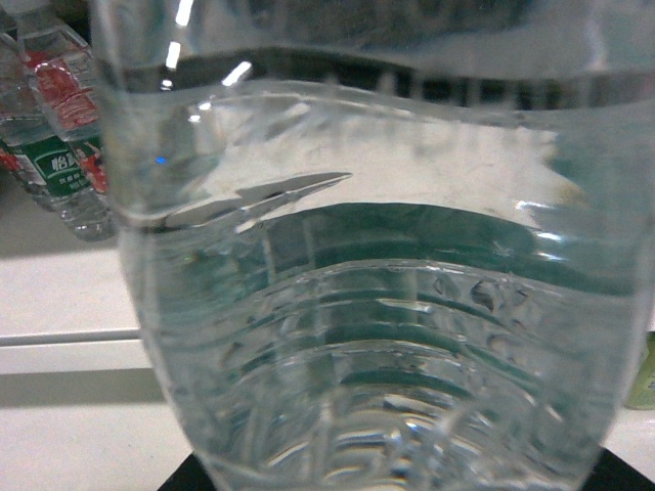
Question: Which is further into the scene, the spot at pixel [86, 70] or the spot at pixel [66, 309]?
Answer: spot at pixel [66, 309]

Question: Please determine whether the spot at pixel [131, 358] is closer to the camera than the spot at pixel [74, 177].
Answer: yes

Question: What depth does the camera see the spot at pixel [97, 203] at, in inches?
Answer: 16.0

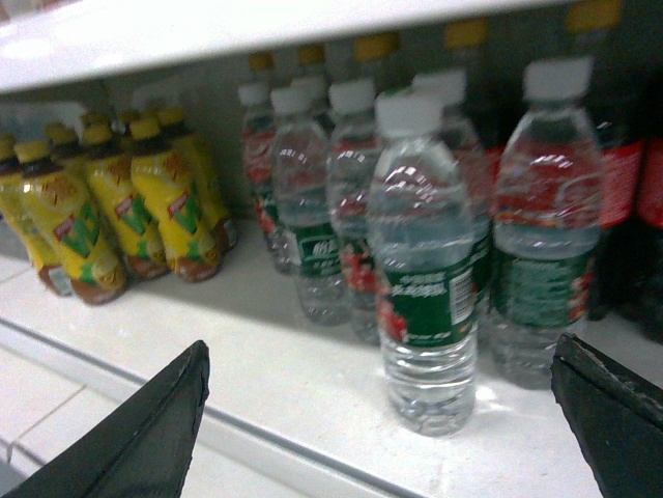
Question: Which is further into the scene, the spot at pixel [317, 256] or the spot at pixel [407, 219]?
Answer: spot at pixel [317, 256]

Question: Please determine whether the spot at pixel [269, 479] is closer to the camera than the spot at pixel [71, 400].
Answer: yes

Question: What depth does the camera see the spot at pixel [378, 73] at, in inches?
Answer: 11.5

